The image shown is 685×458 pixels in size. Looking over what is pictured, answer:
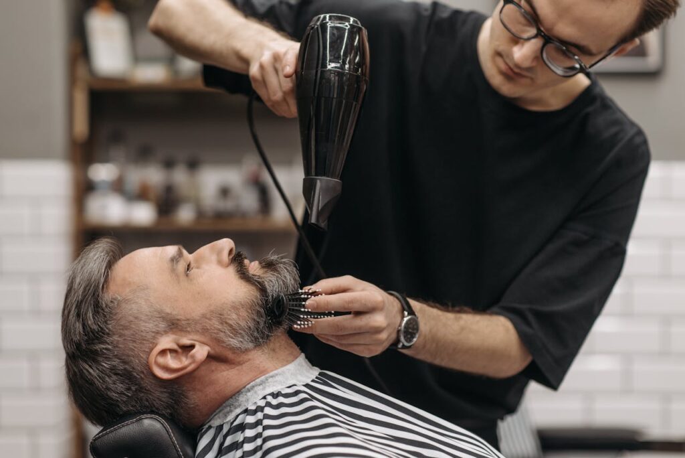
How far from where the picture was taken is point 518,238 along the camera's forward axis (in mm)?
1531

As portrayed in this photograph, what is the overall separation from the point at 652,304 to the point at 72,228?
249 cm

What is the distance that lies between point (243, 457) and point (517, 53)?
2.87ft

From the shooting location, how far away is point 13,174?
9.55 feet

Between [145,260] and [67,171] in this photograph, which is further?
[67,171]

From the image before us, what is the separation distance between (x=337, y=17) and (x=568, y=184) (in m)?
0.76

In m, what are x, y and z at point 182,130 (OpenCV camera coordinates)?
(-0.76, -0.47, 3.33)

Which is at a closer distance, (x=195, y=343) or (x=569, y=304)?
(x=195, y=343)

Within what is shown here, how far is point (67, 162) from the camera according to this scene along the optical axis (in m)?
2.96

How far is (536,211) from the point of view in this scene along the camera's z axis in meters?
1.54

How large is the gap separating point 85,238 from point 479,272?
7.19 ft

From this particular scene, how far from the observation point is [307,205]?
1040 millimetres

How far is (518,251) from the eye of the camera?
5.03 ft

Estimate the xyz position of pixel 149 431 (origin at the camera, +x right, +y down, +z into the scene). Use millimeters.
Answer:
(-304, 319, 1103)

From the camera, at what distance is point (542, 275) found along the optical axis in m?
1.51

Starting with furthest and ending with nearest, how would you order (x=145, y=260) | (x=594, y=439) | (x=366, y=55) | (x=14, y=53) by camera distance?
(x=14, y=53) → (x=594, y=439) → (x=145, y=260) → (x=366, y=55)

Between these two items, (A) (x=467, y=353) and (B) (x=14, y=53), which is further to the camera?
(B) (x=14, y=53)

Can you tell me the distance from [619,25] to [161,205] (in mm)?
2317

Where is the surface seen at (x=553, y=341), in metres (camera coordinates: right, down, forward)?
(0.46, 0.24, 1.52)

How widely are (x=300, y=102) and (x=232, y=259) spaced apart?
1.25ft

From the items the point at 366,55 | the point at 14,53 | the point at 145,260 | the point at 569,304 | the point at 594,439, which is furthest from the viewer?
the point at 14,53

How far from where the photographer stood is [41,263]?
2.94 meters

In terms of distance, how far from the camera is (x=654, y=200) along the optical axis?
9.62ft
